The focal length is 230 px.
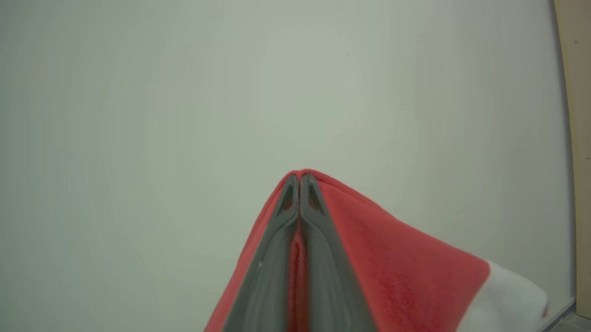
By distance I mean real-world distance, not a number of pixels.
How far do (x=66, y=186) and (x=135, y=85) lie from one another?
21.6 cm

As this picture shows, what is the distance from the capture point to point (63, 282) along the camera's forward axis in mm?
342

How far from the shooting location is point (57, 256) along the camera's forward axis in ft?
1.123

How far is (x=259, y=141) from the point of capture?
50.6 centimetres

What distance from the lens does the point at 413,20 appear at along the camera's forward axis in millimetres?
651

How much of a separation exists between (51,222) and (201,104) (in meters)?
0.326

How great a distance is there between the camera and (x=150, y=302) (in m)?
0.384

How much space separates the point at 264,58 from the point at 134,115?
307 mm

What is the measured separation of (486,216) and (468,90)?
401 mm

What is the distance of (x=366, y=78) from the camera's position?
608 millimetres

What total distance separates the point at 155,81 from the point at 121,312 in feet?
1.411

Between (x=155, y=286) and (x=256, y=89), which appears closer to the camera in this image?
(x=155, y=286)

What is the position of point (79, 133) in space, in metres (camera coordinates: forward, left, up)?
(0.389, 0.393, 0.080)

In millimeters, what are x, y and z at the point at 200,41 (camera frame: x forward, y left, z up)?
(488, 212, 303)

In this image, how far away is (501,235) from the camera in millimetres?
693

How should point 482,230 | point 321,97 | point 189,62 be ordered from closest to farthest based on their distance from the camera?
point 189,62
point 321,97
point 482,230

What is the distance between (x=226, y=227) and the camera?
0.434 metres

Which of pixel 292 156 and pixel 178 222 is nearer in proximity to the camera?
pixel 178 222

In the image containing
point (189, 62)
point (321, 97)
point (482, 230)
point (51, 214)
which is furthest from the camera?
point (482, 230)

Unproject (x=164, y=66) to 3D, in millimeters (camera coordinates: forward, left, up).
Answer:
(457, 273, 231)

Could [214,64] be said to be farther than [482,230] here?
No

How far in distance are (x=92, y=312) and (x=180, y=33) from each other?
0.564m

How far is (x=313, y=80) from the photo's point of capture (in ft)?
1.839
